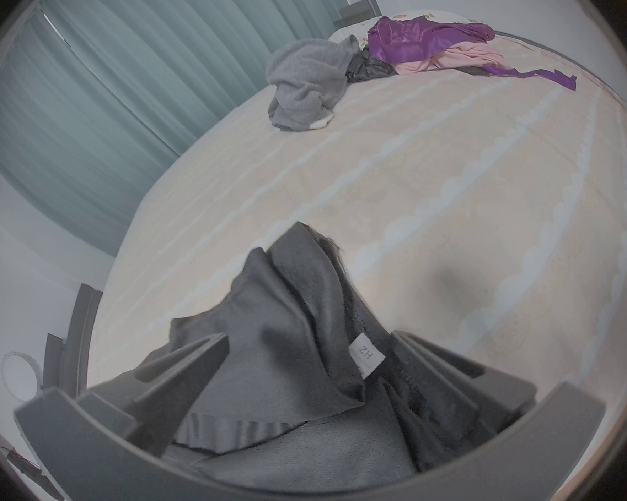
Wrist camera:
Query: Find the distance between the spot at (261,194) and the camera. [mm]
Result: about 218 mm
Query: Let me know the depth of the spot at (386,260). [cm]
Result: about 11.9 cm
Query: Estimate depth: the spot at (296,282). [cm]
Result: about 12.0 cm
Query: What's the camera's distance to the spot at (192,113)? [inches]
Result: about 36.6 in
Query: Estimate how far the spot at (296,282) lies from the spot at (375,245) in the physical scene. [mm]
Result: about 60 mm
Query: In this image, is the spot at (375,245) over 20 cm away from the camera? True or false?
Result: false
